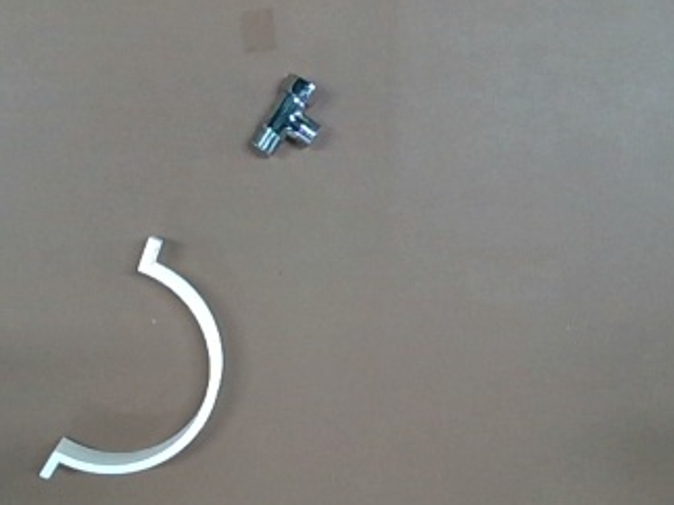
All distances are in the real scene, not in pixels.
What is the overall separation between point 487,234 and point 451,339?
8.1cm

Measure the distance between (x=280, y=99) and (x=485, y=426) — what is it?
28.6cm

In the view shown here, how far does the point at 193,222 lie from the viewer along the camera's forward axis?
0.586 m

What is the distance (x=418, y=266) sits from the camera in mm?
601

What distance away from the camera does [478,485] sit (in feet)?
2.023

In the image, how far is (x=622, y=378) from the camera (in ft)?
2.031

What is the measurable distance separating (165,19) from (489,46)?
9.16 inches

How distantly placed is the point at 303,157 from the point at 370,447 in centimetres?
22.2

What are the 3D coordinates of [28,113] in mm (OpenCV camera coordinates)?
(-224, -101, 571)

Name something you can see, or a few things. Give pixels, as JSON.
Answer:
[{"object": "white half-ring", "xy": [215, 366]}]

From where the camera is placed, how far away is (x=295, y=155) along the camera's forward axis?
588mm

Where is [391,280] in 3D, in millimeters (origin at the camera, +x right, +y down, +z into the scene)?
(39, 21, 600)

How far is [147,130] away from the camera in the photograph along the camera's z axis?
578mm

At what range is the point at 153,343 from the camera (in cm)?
59.0

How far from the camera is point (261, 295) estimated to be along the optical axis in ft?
1.948
